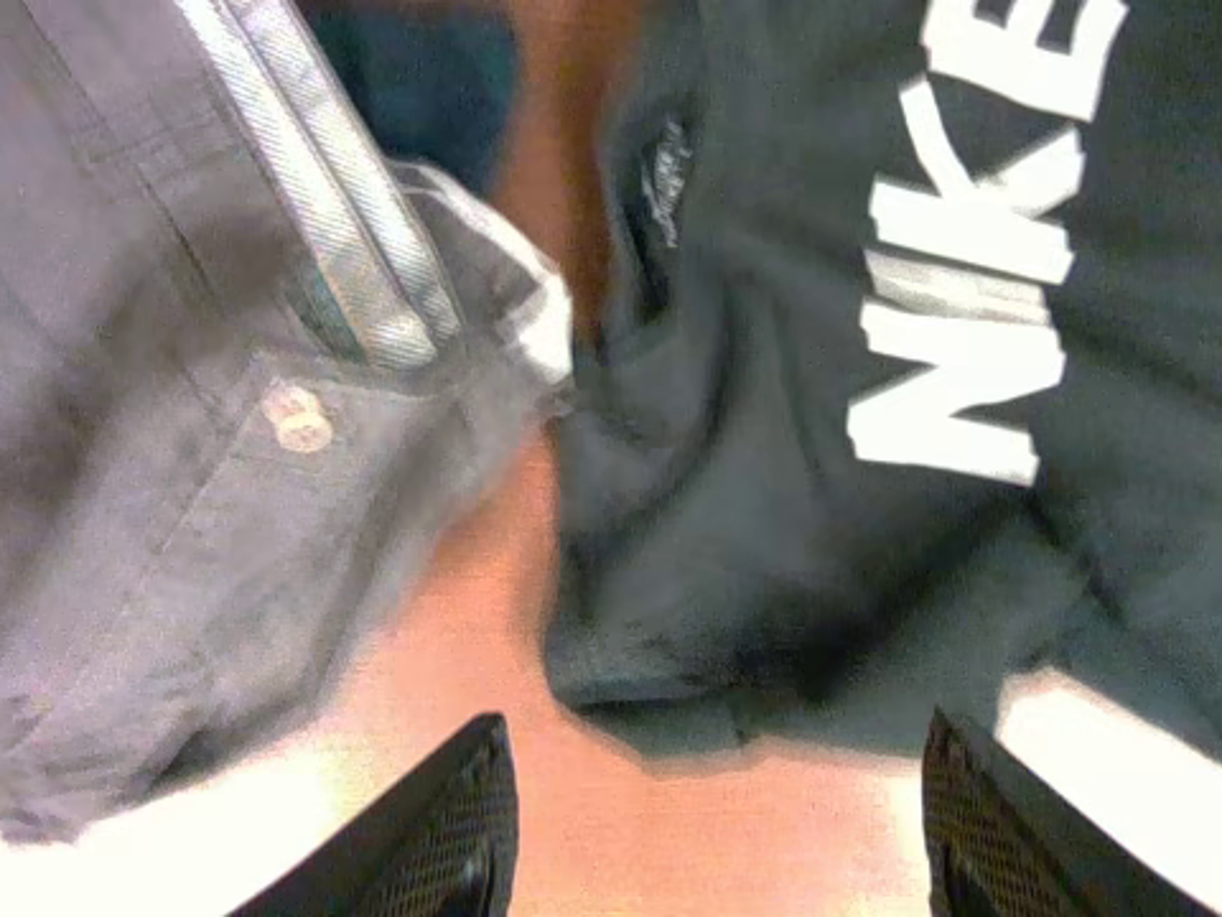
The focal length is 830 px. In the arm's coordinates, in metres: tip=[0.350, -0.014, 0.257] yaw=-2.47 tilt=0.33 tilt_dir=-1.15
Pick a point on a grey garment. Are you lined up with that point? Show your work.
Grey garment: at (159, 561)
Where the gripper would land: (670, 453)
Error right in the image ≈ -0.152 m
Error up in the image ≈ -0.018 m
Image right, in the arm's axes = (cos(yaw), sin(yaw)) = (cos(-2.47), sin(-2.47)) = (-0.783, -0.622)
Image up, in the arm's axes = (-sin(yaw), cos(yaw)) = (0.622, -0.783)
Move = error right × image right + error up × image up = -0.152 × (-0.783, -0.622) + (-0.018) × (0.622, -0.783) = (0.108, 0.109) m
Target = tip + move = (0.350, -0.014) + (0.108, 0.109) = (0.458, 0.095) m
Distance to move = √(0.108² + 0.109²) = 0.153 m
Lined up (within 0.02 m)? 0.153 ≥ 0.02, so no
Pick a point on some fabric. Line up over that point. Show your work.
Fabric: at (1060, 378)
Where the gripper would land: (670, 453)
Error right in the image ≈ 0.175 m
Error up in the image ≈ 0.034 m
Image right, in the arm's axes = (cos(yaw), sin(yaw)) = (cos(-2.47), sin(-2.47)) = (-0.783, -0.622)
Image up, in the arm's axes = (-sin(yaw), cos(yaw)) = (0.622, -0.783)
Move = error right × image right + error up × image up = 0.175 × (-0.783, -0.622) + 0.034 × (0.622, -0.783) = (-0.116, -0.135) m
Target = tip + move = (0.350, -0.014) + (-0.116, -0.135) = (0.234, -0.149) m
Distance to move = √((-0.116)² + (-0.135)²) = 0.178 m
Lined up already (within 0.02 m)? 0.178 ≥ 0.02, so no
